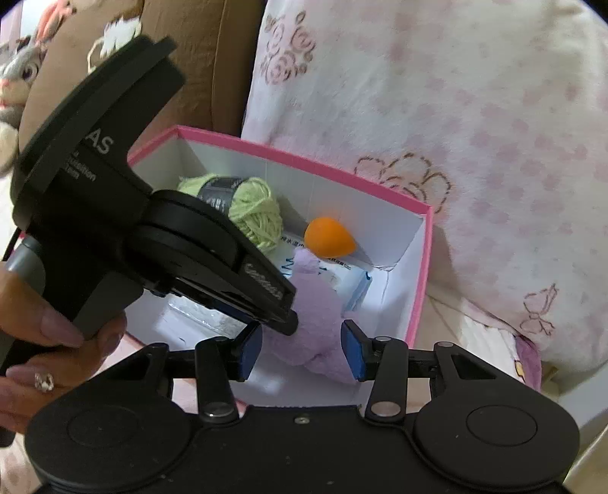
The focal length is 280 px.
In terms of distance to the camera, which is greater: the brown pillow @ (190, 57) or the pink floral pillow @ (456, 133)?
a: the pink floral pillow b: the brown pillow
b

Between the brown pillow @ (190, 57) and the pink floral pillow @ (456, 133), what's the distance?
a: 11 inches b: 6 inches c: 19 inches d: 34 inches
a

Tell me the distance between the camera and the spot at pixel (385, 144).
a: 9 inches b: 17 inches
a

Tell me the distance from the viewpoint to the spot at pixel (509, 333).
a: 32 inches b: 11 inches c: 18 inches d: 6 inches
b

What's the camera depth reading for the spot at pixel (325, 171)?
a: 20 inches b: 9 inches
b

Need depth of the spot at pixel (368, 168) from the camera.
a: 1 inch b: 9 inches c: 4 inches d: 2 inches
b

